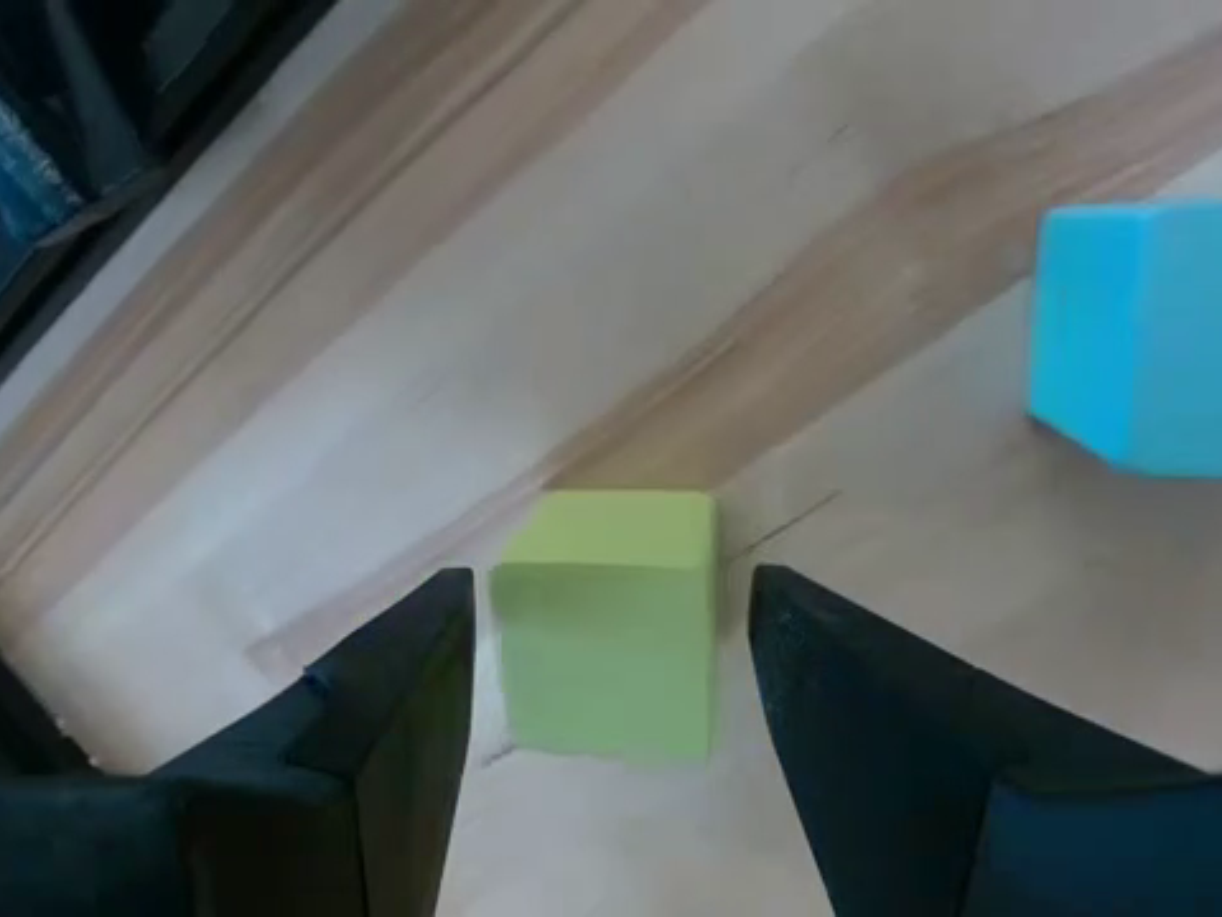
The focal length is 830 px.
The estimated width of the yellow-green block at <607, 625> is 2.9 centimetres.
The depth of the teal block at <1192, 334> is 8.5 centimetres.
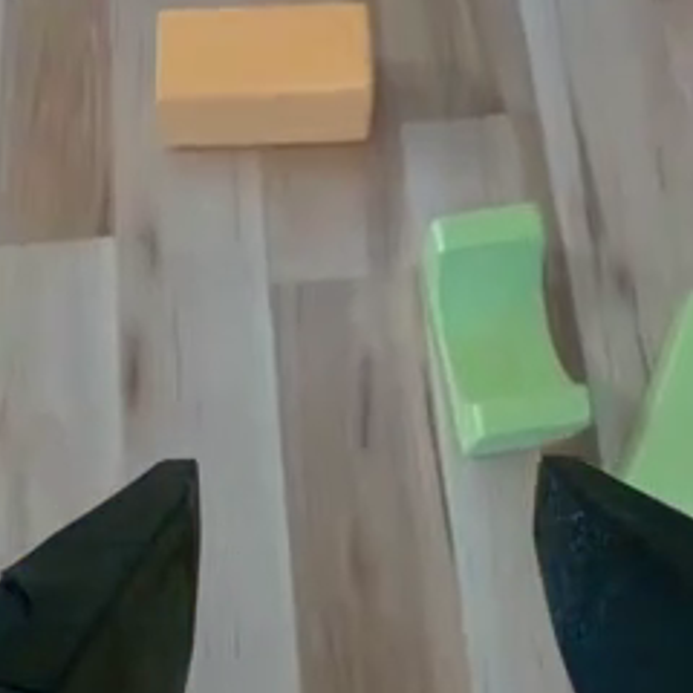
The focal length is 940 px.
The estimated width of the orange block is 3.9 centimetres.
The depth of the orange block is 26.3 centimetres.
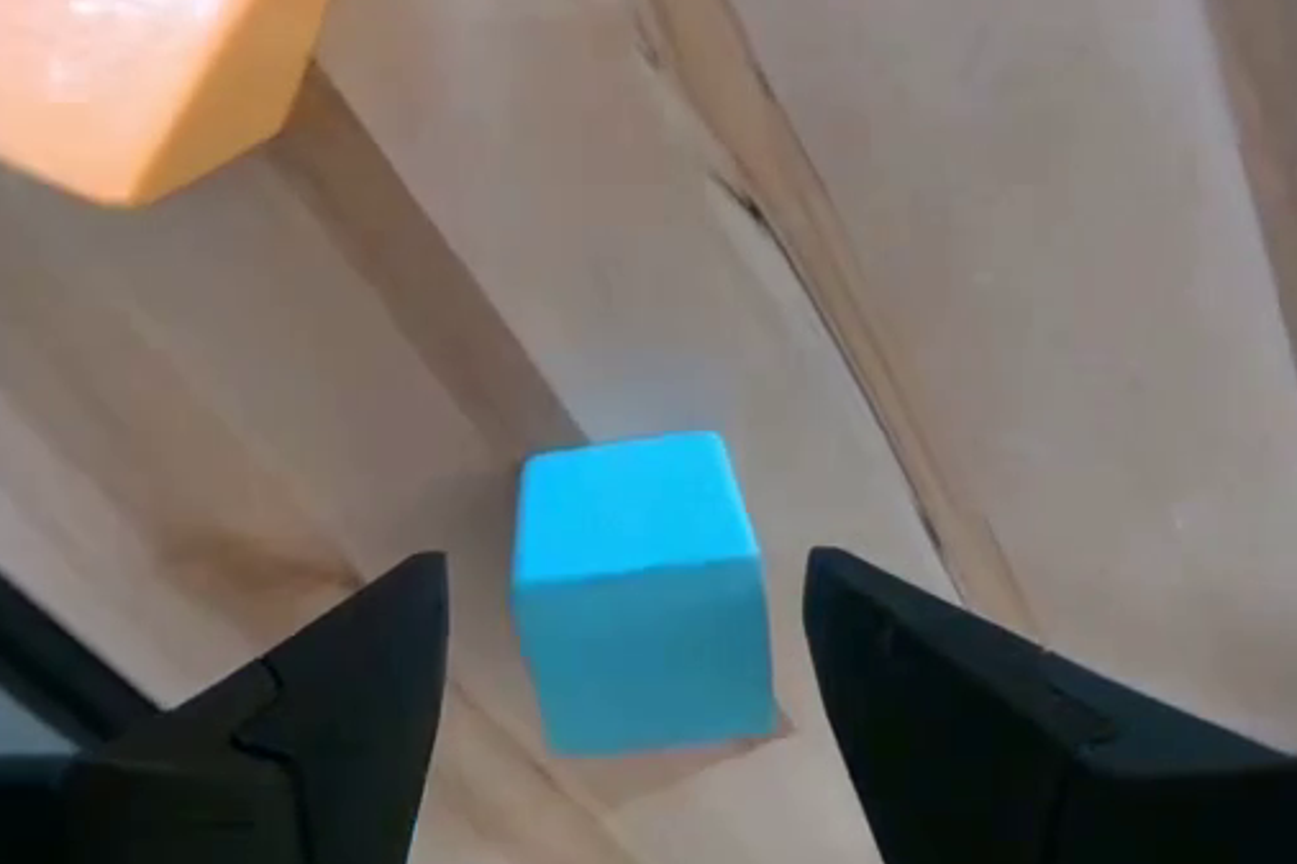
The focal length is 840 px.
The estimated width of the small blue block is 2.9 centimetres.
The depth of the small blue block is 9.6 centimetres.
